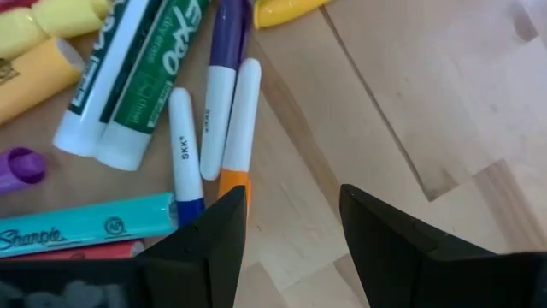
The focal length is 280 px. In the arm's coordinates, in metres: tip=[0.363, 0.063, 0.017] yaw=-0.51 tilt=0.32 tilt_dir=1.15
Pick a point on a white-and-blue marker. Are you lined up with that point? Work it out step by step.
White-and-blue marker: at (183, 152)
Spot straight below the gripper: (296, 189)
Offset right in the picture ≈ -0.051 m
Offset up in the picture ≈ 0.018 m
Picture right, in the arm's axes = (cos(yaw), sin(yaw)) = (cos(-0.51), sin(-0.51)) = (0.873, -0.488)
Picture up, in the arm's axes = (-sin(yaw), cos(yaw)) = (0.488, 0.873)
Move = offset right × picture right + offset up × picture up = -0.051 × (0.873, -0.488) + 0.018 × (0.488, 0.873) = (-0.036, 0.041) m
Goal = tip + move = (0.363, 0.063) + (-0.036, 0.041) = (0.327, 0.104) m
Distance to move = √((-0.036)² + 0.041²) = 0.055 m
Lined up (within 0.02 m)? 0.055 ≥ 0.02, so no
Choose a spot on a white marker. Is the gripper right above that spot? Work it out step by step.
White marker: at (240, 120)
Spot straight below the gripper: (296, 189)
Offset right in the picture ≈ -0.026 m
Offset up in the picture ≈ 0.034 m
Picture right, in the arm's axes = (cos(yaw), sin(yaw)) = (cos(-0.51), sin(-0.51)) = (0.873, -0.488)
Picture up, in the arm's axes = (-sin(yaw), cos(yaw)) = (0.488, 0.873)
Move = offset right × picture right + offset up × picture up = -0.026 × (0.873, -0.488) + 0.034 × (0.488, 0.873) = (-0.006, 0.042) m
Goal = tip + move = (0.363, 0.063) + (-0.006, 0.042) = (0.357, 0.105) m
Distance to move = √((-0.006)² + 0.042²) = 0.042 m
Lined up (within 0.02 m)? 0.042 ≥ 0.02, so no
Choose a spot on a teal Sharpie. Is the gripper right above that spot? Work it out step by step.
Teal Sharpie: at (85, 227)
Spot straight below the gripper: (296, 189)
Offset right in the picture ≈ -0.090 m
Offset up in the picture ≈ -0.013 m
Picture right, in the arm's axes = (cos(yaw), sin(yaw)) = (cos(-0.51), sin(-0.51)) = (0.873, -0.488)
Picture up, in the arm's axes = (-sin(yaw), cos(yaw)) = (0.488, 0.873)
Move = offset right × picture right + offset up × picture up = -0.090 × (0.873, -0.488) + (-0.013) × (0.488, 0.873) = (-0.085, 0.033) m
Goal = tip + move = (0.363, 0.063) + (-0.085, 0.033) = (0.278, 0.096) m
Distance to move = √((-0.085)² + 0.033²) = 0.091 m
Lined up (within 0.02 m)? 0.091 ≥ 0.02, so no
